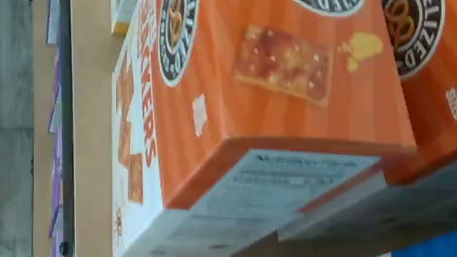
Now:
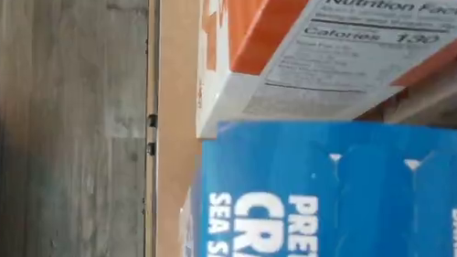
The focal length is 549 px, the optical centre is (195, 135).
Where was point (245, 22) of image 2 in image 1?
[182, 170]
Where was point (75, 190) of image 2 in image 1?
out of view
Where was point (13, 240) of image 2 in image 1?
out of view
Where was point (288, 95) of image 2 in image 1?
[209, 224]
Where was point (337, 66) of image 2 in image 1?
[254, 201]
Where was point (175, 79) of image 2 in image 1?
[92, 208]
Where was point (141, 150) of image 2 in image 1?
out of view
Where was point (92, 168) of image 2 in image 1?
out of view
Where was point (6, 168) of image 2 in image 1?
out of view
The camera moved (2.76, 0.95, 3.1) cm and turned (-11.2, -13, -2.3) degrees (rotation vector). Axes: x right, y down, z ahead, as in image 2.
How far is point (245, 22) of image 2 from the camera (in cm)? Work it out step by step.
Match in image 1: (182, 170)
Lens distortion: small
Corrected for the turn = (182, 170) rotated by (11.2, 13, 2.3) degrees = (310, 63)
Shift in x = 310 - 245 = 65 px
Pixels from centre = 310 - 195 = 115 px
Depth = (focal length * move right - pixels from centre * move ahead) / shift = (549 * 2.76 - 115 * 3.1) / 65 = (1515.24 - 356.5) / 65 = 1158.74 / 65 = 17.8 cm
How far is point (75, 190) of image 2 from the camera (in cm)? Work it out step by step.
Match in image 1: out of view, so can't triangulate
Depth ≈ 103.2 cm
